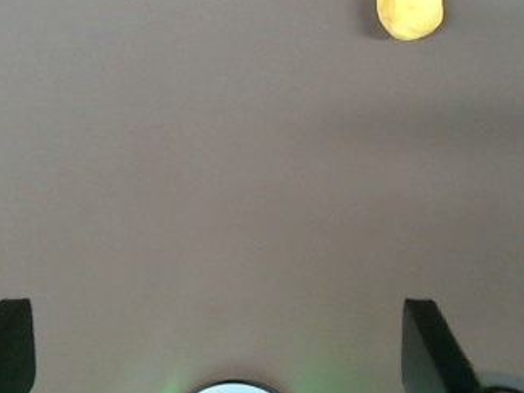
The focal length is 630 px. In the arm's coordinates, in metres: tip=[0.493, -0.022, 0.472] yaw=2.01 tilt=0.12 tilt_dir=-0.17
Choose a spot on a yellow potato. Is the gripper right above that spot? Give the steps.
Yellow potato: at (409, 7)
Where the gripper would land: (279, 81)
Error right in the image ~ 0.116 m
Error up in the image ~ 0.073 m
Image right, in the arm's axes = (cos(yaw), sin(yaw)) = (cos(2.01), sin(2.01)) = (-0.425, 0.905)
Image up, in the arm's axes = (-sin(yaw), cos(yaw)) = (-0.905, -0.425)
Move = error right * image right + error up * image up = 0.116 * (-0.425, 0.905) + 0.073 * (-0.905, -0.425) = (-0.115, 0.074) m
Target = tip + move = (0.493, -0.022) + (-0.115, 0.074) = (0.378, 0.052) m
Distance to move = sqrt((-0.115)**2 + 0.074**2) = 0.137 m
Lined up (within 0.02 m)? 0.137 >= 0.02, so no
